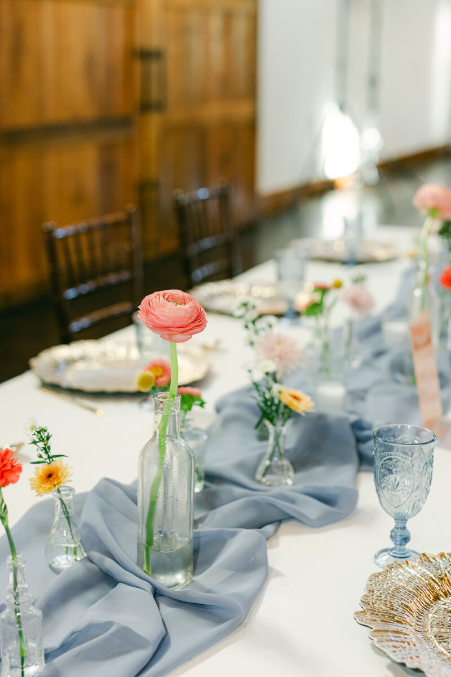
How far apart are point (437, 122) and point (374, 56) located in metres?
3.23

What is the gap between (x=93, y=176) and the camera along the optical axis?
4.91 m

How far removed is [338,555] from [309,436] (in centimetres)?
29

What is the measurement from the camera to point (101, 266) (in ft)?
8.75

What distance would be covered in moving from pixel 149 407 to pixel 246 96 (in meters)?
5.41

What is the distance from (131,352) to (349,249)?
3.72 ft

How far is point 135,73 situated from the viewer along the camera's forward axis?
514cm

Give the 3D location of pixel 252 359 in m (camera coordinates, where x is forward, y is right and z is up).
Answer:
(1.77, 0.06, -0.05)

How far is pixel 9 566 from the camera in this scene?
31.5 inches

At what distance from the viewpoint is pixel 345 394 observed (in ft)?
4.76

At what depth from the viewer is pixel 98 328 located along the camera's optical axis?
414cm

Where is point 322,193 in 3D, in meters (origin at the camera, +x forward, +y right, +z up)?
(8.50, 1.05, 1.56)

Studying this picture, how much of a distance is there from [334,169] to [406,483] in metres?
8.10

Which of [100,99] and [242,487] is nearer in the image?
[242,487]

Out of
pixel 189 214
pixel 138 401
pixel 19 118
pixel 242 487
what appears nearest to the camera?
pixel 242 487

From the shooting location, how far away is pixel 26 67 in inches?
166

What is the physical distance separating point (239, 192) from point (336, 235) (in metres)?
0.96

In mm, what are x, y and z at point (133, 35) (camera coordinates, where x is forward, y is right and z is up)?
(5066, -591, 1939)

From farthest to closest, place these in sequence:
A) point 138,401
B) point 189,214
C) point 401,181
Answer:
1. point 401,181
2. point 189,214
3. point 138,401

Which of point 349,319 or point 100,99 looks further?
point 100,99

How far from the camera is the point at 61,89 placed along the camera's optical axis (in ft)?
14.8

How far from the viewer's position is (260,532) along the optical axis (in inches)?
40.5

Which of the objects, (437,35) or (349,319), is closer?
(349,319)
